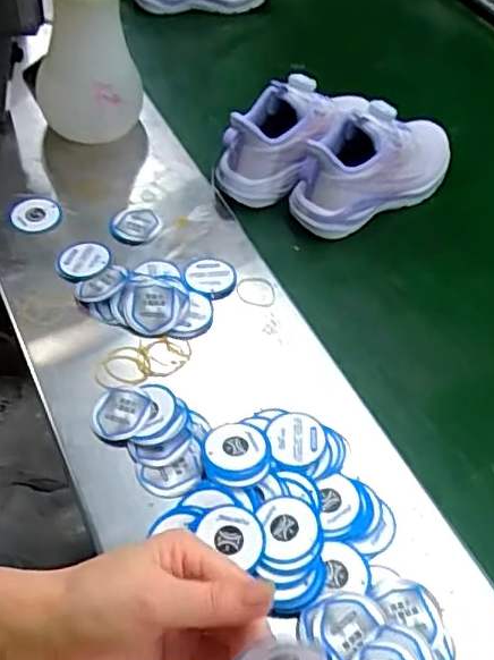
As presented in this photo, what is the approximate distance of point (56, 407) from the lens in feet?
1.683

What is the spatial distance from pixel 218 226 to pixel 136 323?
0.137 meters

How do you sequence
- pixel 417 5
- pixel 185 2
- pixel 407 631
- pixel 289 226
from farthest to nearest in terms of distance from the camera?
pixel 417 5, pixel 185 2, pixel 289 226, pixel 407 631

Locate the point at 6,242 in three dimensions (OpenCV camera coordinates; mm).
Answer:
(-213, -78, 591)

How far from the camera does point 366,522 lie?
1.566 ft

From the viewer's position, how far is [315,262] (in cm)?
68.5

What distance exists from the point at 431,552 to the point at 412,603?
43 mm

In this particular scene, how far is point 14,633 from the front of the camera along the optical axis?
32.0 cm

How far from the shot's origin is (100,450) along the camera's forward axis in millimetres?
497

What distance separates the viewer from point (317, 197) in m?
0.657

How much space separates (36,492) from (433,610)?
19.58 inches

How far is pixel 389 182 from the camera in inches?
26.50

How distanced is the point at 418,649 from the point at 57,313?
0.374m

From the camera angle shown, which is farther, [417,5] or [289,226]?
[417,5]

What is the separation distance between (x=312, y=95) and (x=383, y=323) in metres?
0.234

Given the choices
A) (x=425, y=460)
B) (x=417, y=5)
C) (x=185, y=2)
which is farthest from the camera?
(x=417, y=5)

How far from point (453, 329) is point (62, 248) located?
36.8 centimetres

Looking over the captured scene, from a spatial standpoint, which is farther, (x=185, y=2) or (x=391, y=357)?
(x=185, y=2)

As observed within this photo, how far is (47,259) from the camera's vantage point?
0.599 m

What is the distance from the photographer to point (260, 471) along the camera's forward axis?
48.5cm

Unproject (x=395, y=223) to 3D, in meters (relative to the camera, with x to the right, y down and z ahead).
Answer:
(0.156, -0.111, 0.703)

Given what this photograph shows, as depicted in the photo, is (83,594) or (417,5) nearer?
(83,594)

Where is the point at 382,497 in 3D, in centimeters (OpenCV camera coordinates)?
(10.0, 12.3, 49.4)
